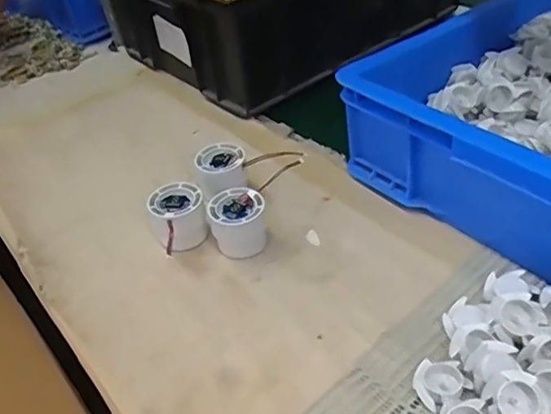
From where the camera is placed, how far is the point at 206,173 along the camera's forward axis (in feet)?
1.907

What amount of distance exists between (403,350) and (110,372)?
0.233 metres

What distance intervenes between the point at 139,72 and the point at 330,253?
1.598ft

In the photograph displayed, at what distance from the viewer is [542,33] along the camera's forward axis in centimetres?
63.1

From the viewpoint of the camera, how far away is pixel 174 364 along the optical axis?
0.444 metres

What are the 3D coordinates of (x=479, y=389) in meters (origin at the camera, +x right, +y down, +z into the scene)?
(0.143, 0.128, 0.386)

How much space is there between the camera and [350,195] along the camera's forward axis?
58.5 centimetres

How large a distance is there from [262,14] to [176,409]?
437 millimetres

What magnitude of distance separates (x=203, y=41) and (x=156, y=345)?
43.1 cm

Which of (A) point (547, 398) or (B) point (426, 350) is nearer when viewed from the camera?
(A) point (547, 398)

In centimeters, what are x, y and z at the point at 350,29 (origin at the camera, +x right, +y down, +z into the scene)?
(10.8, -25.4, 78.8)

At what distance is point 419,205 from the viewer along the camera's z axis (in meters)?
0.548

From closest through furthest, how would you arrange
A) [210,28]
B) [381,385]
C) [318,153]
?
[381,385], [318,153], [210,28]

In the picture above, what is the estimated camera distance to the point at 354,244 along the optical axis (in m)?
0.536

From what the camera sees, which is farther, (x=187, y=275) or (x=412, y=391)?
(x=187, y=275)

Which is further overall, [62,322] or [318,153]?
[318,153]

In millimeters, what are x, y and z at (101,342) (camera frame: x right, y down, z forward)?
(-148, 116, 468)

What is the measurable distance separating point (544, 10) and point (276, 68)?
13.11 inches

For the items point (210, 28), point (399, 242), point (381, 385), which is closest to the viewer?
point (381, 385)

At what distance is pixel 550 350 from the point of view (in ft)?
1.303

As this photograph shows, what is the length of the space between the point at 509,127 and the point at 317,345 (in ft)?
1.007

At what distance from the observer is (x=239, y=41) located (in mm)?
638

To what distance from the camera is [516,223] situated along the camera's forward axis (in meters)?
0.477
